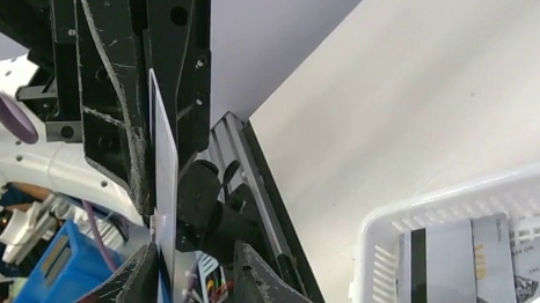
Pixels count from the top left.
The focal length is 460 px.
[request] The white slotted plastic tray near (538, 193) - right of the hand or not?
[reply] yep
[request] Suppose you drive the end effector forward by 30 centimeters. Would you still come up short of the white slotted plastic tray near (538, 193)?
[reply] nope
